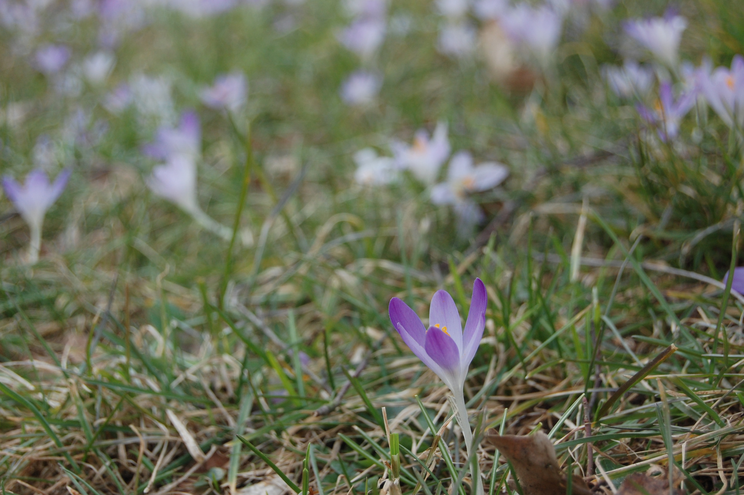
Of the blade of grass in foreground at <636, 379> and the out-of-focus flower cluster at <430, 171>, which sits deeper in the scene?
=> The out-of-focus flower cluster
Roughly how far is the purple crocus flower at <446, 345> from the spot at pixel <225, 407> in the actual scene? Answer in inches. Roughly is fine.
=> About 6in
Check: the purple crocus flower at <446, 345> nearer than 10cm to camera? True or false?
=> False
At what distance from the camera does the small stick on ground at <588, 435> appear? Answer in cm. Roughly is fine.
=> About 28cm
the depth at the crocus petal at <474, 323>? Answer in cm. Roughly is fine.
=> About 26cm
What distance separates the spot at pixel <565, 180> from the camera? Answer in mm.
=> About 486mm
